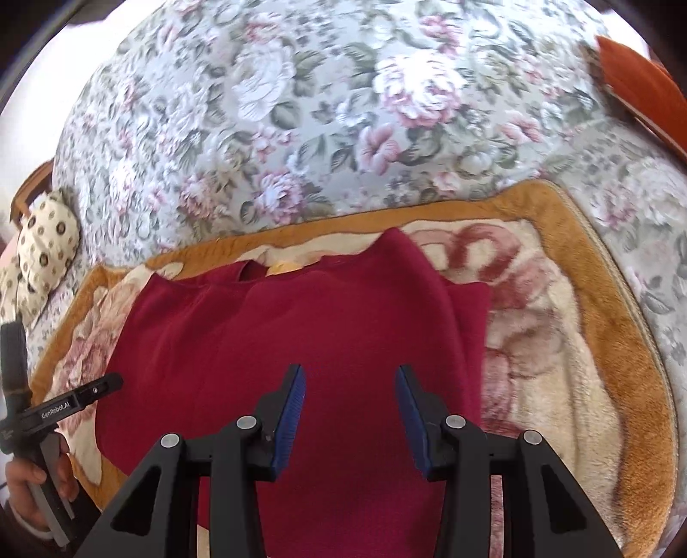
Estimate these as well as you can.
[INFO] the point at column 417, row 294 or the point at column 468, row 369 nearer camera: The point at column 468, row 369.
[INFO] the point at column 375, row 90 vs the point at column 170, row 153 farther: The point at column 170, row 153.
[INFO] the point at column 524, row 239 camera depth: 23.0 cm.
[INFO] depth at the point at column 238, row 205: 36.9 cm.
[INFO] line length the point at column 170, row 153 to the point at column 375, row 90: 35.9 cm.
